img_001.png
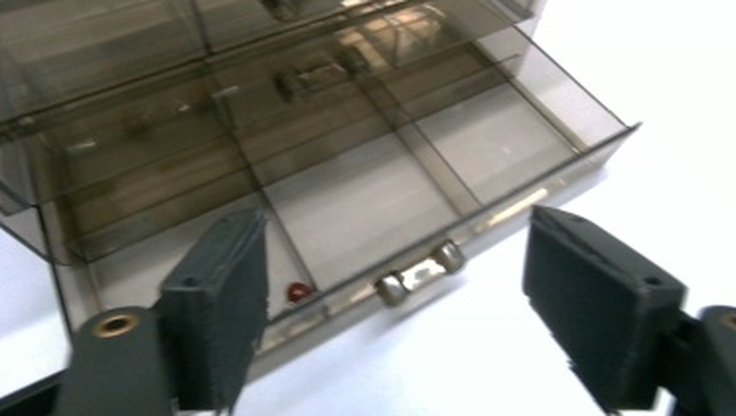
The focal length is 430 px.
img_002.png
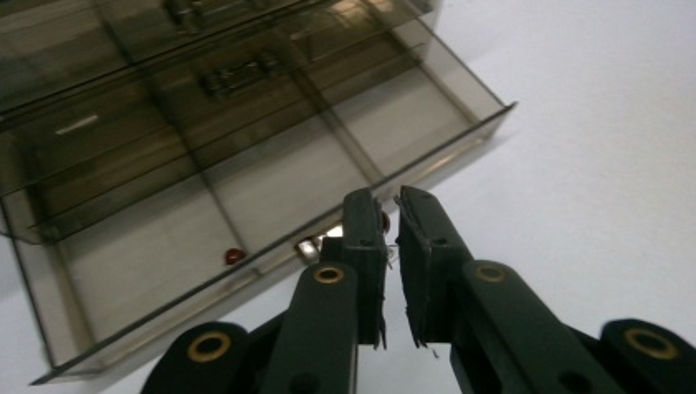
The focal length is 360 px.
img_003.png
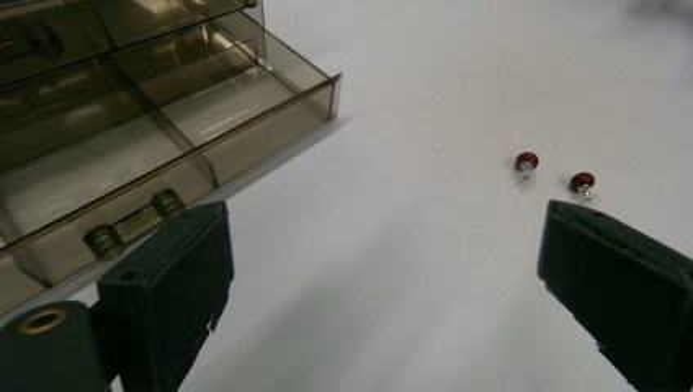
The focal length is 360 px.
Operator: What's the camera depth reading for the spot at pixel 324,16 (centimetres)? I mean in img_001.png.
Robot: Roughly 13.7 centimetres from the viewpoint.
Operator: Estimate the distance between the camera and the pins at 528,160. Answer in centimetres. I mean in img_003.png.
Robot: It's 18.9 centimetres away.
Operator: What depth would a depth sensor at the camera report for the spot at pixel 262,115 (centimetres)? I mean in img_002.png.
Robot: Depth: 17.9 centimetres.
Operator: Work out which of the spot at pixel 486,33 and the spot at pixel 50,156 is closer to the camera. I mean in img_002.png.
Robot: Looks like the spot at pixel 50,156.
